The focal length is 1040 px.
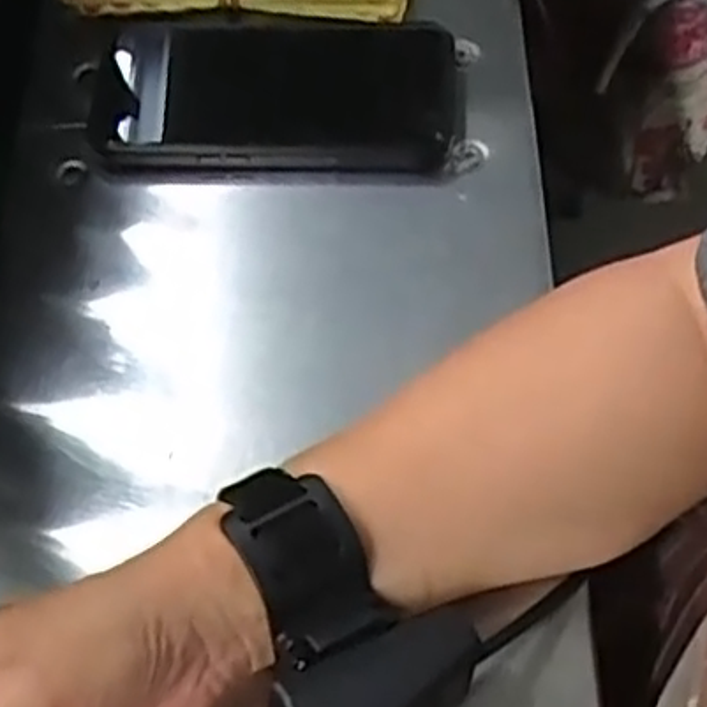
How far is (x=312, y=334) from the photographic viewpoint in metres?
0.45

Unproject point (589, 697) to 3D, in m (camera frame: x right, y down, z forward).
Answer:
(0.085, 0.124, 0.375)

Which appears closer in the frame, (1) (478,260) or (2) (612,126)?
(1) (478,260)

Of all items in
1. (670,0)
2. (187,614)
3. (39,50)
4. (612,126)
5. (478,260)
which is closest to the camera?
(187,614)

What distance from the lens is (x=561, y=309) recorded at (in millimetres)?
359

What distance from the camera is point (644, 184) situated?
4.065 ft

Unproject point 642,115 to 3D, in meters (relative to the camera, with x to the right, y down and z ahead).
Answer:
(0.335, -0.276, 1.247)

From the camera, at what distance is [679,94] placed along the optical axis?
1.21m

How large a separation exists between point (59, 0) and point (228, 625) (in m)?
0.34

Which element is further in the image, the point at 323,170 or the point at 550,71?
the point at 550,71

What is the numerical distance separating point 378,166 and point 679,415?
18.8cm

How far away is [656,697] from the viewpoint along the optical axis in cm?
43.4

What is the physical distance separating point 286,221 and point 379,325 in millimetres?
67

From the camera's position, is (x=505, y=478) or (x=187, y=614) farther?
(x=505, y=478)

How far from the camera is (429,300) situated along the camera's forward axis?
0.44 metres

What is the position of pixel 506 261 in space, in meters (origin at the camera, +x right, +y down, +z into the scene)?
(0.064, -0.038, 0.445)

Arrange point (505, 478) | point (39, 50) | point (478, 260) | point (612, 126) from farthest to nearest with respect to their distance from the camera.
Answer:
point (612, 126) > point (39, 50) > point (478, 260) > point (505, 478)

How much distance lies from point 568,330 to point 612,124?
972 millimetres

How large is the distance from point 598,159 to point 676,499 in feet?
3.24

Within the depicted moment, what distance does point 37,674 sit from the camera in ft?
0.86

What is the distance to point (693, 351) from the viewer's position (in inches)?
14.09

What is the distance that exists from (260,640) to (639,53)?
1022mm

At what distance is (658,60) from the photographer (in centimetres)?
118.8
